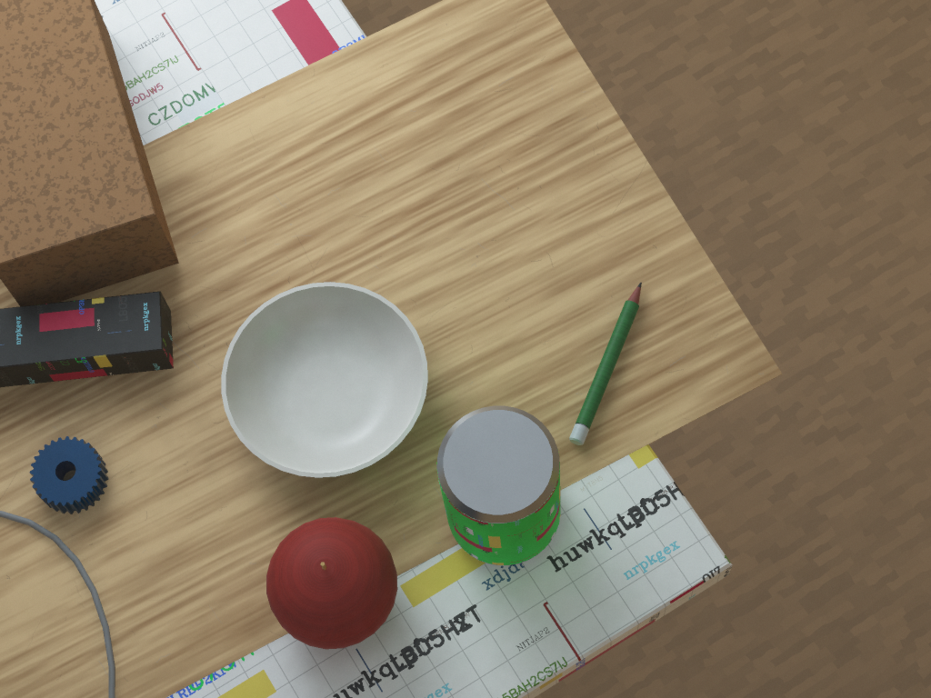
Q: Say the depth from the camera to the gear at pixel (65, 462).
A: 1.26 meters
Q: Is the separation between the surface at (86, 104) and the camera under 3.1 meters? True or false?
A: True
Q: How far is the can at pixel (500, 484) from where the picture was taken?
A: 1.14 meters
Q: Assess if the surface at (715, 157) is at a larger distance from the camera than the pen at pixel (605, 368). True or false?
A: True
